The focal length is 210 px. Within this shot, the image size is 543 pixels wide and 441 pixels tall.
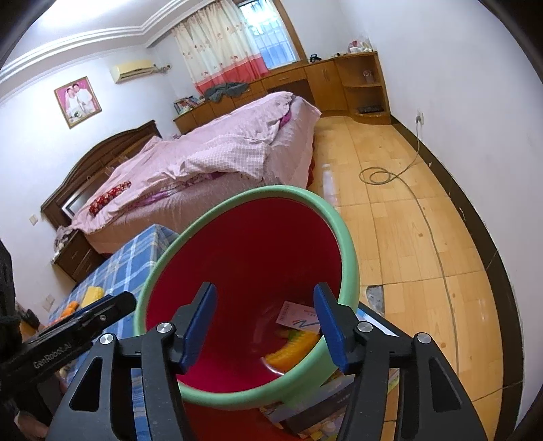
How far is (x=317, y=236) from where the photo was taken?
0.23m

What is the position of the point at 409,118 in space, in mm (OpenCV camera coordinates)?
(1093, -878, 1158)

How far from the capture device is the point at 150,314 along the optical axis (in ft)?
0.67

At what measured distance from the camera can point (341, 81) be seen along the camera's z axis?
5.974 feet

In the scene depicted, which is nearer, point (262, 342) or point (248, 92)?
point (262, 342)

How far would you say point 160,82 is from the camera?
260.2 centimetres

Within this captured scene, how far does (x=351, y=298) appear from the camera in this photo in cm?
13.4

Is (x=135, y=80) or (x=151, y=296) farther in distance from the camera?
(x=135, y=80)

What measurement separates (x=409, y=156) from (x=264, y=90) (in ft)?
7.11

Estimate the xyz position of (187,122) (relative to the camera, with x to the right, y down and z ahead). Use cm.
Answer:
(-133.4, -185.5, 300.6)

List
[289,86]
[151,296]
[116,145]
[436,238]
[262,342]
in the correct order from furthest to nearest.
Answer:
1. [289,86]
2. [116,145]
3. [436,238]
4. [262,342]
5. [151,296]

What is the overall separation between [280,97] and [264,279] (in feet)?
5.43

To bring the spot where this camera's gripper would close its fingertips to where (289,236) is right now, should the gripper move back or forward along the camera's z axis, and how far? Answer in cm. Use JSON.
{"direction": "forward", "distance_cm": 14.9}

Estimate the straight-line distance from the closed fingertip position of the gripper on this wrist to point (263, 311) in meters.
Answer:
0.28

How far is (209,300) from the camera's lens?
101mm

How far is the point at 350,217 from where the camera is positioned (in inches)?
39.47

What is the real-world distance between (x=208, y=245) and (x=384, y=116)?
225.0cm

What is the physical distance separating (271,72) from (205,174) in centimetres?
270.7

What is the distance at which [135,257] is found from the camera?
13.63 inches

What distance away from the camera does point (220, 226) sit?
0.29 meters

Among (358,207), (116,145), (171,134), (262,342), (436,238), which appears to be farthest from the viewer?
(171,134)

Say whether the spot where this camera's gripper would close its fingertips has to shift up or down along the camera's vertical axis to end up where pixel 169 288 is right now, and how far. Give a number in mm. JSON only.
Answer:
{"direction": "down", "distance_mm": 39}

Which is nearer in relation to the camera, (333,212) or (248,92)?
(333,212)

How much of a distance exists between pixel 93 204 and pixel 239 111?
1.60m

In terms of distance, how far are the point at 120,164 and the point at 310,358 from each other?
109.24 inches

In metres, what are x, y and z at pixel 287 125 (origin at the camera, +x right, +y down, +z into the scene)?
(0.109, -0.583, 1.035)

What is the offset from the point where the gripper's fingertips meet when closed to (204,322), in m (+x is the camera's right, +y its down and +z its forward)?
(-0.031, 0.006, -0.040)
